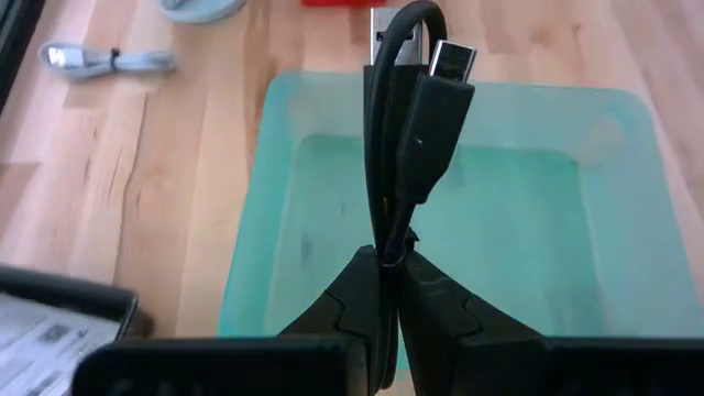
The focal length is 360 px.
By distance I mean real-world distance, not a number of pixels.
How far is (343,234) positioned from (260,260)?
0.208 feet

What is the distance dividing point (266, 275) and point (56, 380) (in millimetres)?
124

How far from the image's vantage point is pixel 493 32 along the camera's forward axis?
34.1 cm

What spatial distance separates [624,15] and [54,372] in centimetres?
53.1

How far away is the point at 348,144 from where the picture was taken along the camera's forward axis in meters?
0.298

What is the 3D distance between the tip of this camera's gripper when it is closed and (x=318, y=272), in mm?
157

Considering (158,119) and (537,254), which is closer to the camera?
(537,254)

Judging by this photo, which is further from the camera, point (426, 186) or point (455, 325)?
point (426, 186)

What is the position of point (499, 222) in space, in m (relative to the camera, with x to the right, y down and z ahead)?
(0.110, 0.016, 0.271)

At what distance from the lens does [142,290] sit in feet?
0.839

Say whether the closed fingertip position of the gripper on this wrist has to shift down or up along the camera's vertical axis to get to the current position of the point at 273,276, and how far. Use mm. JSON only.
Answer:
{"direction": "down", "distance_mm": 35}

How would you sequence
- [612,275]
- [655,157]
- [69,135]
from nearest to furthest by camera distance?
[655,157] < [612,275] < [69,135]

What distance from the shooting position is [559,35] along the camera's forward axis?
0.339 m

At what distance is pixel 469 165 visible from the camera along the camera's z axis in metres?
0.289

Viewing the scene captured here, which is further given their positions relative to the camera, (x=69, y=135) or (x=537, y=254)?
(x=69, y=135)

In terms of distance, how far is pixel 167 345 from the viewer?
3.5cm

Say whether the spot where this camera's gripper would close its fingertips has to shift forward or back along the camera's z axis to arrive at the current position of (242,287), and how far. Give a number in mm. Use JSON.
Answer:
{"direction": "forward", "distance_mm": 103}

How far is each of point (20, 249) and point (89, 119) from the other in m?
0.118

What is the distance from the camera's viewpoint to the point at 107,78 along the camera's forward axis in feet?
1.071

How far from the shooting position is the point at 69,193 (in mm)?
285

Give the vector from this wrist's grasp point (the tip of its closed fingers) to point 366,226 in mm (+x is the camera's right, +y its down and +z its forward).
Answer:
(-1, -1, 162)

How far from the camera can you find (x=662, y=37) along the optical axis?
1.101 feet

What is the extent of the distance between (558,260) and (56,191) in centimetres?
39.4

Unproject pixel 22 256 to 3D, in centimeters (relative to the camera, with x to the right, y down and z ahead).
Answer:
(-25.1, 4.2, 26.6)

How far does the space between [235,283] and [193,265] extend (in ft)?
0.264

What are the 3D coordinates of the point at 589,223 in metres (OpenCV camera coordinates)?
(0.178, 0.017, 0.269)

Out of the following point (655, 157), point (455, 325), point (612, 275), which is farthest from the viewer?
point (612, 275)
